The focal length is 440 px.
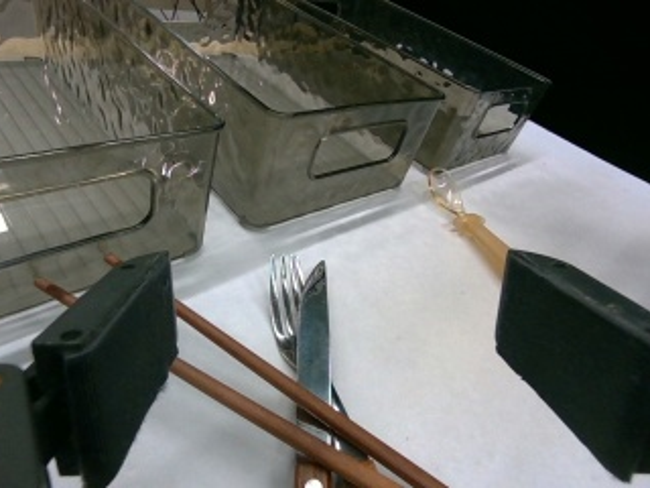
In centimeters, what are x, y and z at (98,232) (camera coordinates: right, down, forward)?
(-9.5, -0.5, 18.0)

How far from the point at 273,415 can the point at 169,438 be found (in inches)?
1.61

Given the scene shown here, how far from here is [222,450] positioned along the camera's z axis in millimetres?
164

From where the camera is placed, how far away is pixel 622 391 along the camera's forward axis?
0.069m

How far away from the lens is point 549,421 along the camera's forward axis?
0.719 feet

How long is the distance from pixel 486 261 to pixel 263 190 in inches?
6.50

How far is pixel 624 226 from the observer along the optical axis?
0.416 metres

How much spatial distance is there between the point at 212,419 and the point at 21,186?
11.0 cm

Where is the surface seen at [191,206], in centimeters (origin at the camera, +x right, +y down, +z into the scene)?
(-6.4, -1.8, 20.9)

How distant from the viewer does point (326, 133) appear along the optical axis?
0.804 feet

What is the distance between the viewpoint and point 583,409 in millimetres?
77

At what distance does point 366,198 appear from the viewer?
12.88 inches

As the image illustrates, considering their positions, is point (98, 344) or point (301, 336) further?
point (301, 336)

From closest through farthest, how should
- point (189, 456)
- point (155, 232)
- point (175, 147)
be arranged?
point (189, 456) → point (175, 147) → point (155, 232)

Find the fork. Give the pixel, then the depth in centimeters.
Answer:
(285, 295), 22.4 centimeters

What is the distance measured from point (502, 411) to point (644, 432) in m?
0.162

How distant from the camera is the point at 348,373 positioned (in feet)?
0.677

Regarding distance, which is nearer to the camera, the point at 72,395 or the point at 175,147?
the point at 72,395
